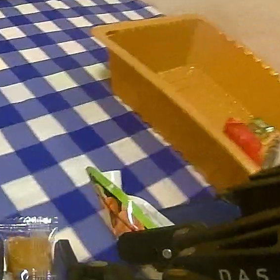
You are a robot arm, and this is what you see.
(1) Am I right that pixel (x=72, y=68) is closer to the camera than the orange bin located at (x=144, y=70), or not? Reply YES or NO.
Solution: NO.
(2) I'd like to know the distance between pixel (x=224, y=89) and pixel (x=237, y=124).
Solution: 3.9 in.
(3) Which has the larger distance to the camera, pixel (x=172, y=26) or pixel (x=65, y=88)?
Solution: Pixel (x=172, y=26).
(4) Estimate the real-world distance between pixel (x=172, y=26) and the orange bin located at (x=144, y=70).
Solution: 5.8 in.
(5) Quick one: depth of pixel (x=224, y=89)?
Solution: 18.9 in.
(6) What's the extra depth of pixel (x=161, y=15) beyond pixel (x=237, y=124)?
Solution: 8.2 in.
